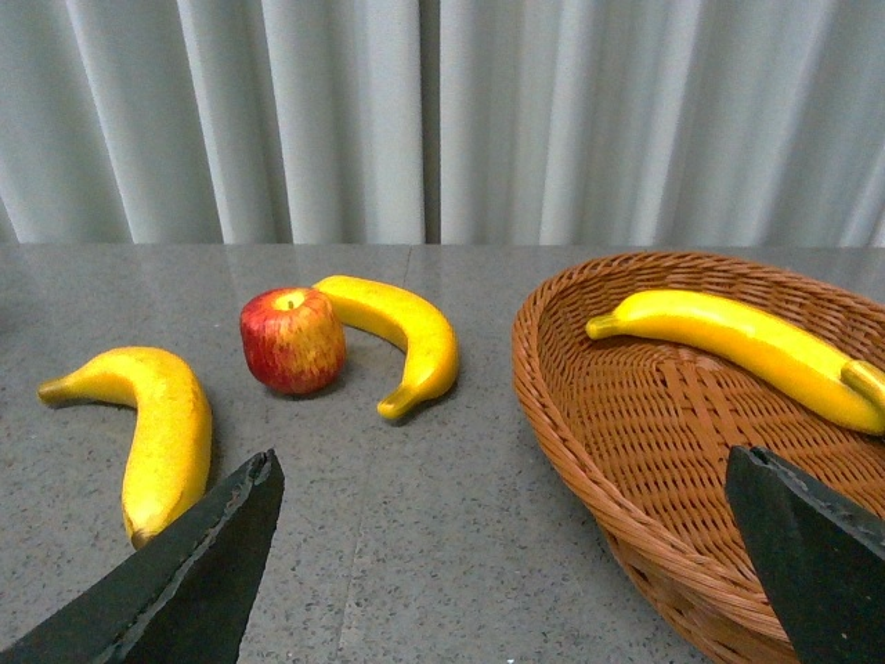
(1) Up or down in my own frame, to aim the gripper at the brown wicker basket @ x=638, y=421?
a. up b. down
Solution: b
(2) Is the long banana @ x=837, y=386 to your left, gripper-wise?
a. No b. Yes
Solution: a
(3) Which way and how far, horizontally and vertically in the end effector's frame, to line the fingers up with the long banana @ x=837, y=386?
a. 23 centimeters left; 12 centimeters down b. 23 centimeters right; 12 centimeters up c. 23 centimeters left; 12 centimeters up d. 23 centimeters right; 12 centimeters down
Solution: d
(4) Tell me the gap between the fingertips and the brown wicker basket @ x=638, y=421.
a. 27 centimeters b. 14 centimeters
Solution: a
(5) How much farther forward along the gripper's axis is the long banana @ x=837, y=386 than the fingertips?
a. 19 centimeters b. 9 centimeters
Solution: a
